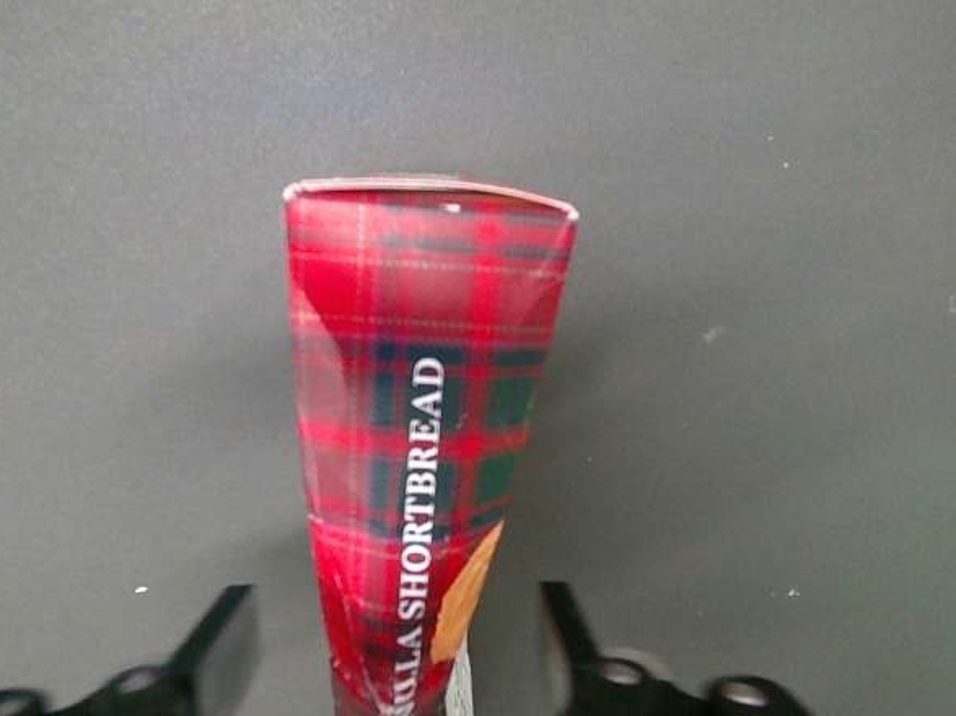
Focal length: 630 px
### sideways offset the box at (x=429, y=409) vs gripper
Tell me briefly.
The side-to-side move that centers the gripper on the box at (x=429, y=409) is 1.0 centimetres right.

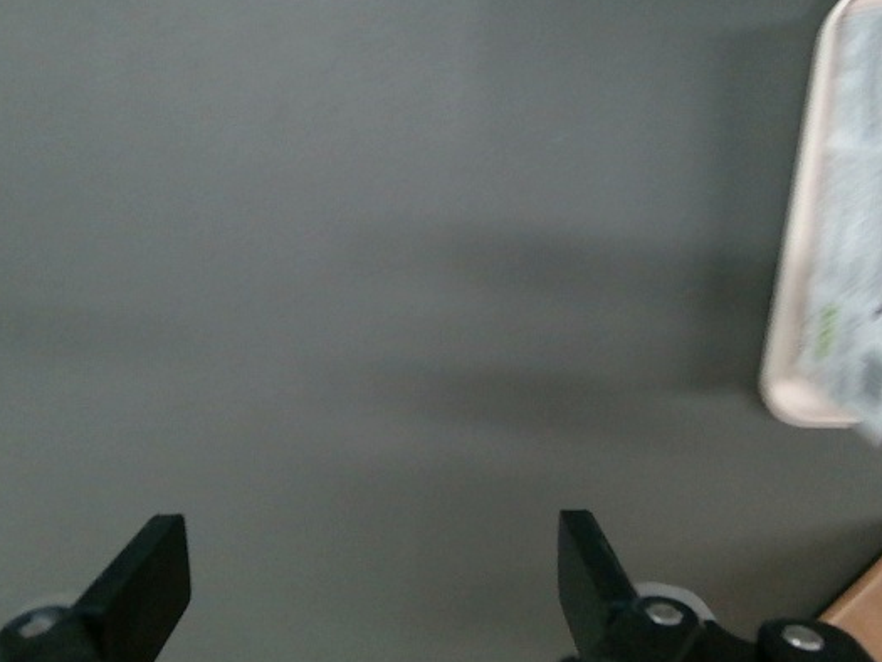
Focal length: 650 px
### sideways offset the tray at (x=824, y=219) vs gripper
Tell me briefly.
The side-to-side move that centers the gripper on the tray at (x=824, y=219) is 25.5 centimetres right.

